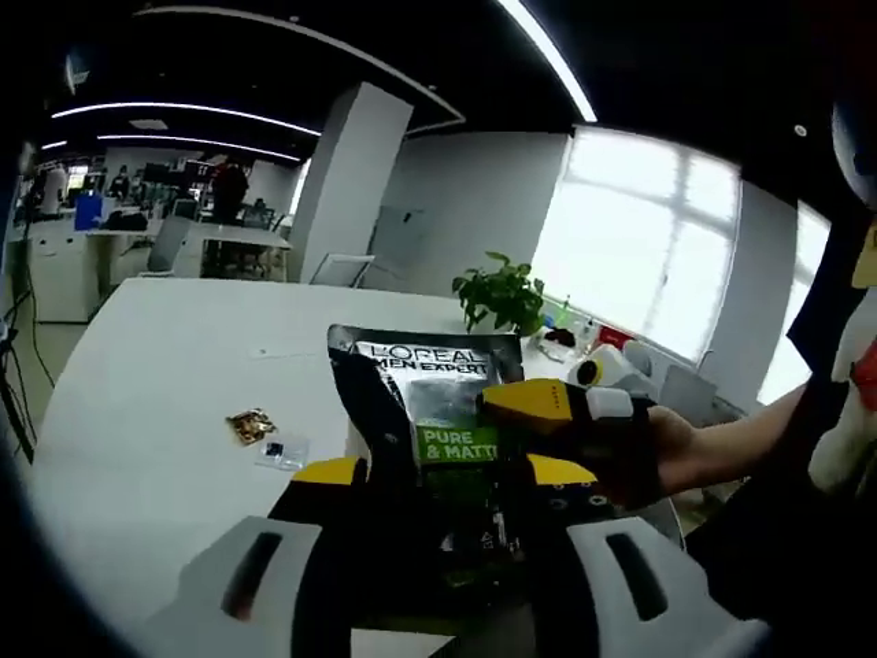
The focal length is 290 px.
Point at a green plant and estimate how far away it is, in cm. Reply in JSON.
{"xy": [507, 294], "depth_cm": 104.2}
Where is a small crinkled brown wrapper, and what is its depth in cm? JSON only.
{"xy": [251, 425], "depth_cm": 33.3}
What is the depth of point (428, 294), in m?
3.368
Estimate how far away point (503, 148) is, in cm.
274.4
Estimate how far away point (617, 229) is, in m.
2.100
